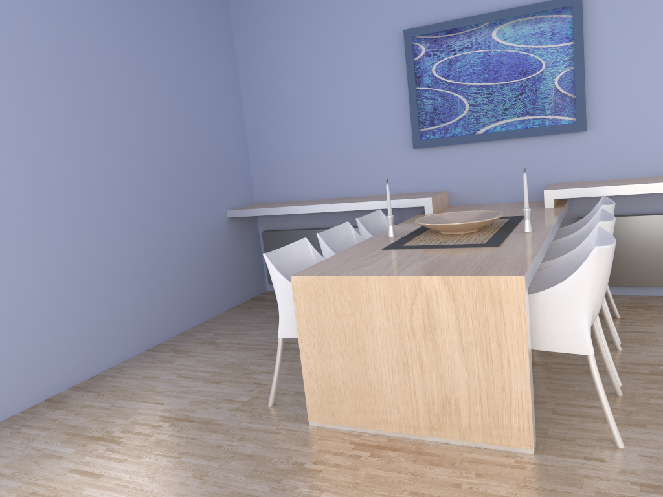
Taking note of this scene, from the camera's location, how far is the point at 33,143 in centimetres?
333

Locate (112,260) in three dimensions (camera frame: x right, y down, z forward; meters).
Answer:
(-1.46, 0.08, 3.84)

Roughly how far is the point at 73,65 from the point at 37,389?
1.98 m

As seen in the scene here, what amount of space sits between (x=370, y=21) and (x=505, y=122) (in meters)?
1.36

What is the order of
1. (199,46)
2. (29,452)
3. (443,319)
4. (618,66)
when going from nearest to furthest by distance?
(443,319) < (29,452) < (618,66) < (199,46)

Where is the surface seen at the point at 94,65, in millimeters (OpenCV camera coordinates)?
(-1540, -1195, 3737)

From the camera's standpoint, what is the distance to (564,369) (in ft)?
9.83

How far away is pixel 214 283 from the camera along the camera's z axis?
15.7ft

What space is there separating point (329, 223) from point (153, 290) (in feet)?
5.40

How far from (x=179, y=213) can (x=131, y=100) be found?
901 millimetres

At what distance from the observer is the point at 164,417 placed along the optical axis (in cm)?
295

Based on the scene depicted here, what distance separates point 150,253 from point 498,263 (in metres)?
2.68

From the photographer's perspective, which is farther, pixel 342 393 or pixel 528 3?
pixel 528 3

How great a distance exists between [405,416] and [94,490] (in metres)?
1.31

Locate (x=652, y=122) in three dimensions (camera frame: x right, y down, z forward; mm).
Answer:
(2159, -846, 3857)

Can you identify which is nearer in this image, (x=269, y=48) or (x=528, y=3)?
(x=528, y=3)

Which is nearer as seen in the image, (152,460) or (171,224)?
(152,460)

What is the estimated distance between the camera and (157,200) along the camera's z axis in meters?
4.21

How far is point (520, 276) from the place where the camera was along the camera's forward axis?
2.13 meters

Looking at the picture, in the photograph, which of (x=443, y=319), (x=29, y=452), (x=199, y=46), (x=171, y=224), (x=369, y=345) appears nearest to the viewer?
(x=443, y=319)

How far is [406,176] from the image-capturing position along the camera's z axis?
4.68 meters

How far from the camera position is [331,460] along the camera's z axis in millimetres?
2360

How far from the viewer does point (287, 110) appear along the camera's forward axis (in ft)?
16.5
